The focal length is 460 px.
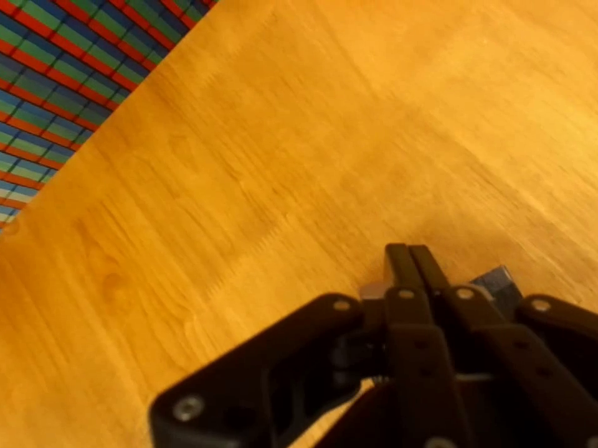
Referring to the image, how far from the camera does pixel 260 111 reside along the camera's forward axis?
290 mm

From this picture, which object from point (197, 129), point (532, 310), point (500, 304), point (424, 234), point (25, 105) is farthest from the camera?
point (25, 105)

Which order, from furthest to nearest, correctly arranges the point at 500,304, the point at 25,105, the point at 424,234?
the point at 25,105 > the point at 424,234 > the point at 500,304

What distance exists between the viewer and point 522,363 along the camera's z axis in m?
0.088

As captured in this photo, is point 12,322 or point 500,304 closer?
point 500,304

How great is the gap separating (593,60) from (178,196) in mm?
250

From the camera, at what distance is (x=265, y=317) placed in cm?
27.0

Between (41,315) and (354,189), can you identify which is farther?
(41,315)

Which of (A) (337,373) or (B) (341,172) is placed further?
(B) (341,172)

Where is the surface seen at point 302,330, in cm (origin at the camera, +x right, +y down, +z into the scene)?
(0.1, 2.5, 10.9)

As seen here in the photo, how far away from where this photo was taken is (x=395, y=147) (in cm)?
25.5

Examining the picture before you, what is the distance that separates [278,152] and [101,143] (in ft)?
0.454

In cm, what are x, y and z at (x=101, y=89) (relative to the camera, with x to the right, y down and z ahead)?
(-27.9, -19.0, 66.8)

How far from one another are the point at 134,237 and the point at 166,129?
0.076m

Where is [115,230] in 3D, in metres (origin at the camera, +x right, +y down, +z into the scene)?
(-0.124, 0.004, 0.318)

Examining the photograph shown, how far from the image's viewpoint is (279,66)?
0.290 m

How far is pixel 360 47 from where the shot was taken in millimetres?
272

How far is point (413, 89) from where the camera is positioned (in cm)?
25.6

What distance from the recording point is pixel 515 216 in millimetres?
227

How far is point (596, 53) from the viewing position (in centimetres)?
22.4

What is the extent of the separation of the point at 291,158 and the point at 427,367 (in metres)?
0.203

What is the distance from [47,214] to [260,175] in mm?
169

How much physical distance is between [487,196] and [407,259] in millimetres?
105
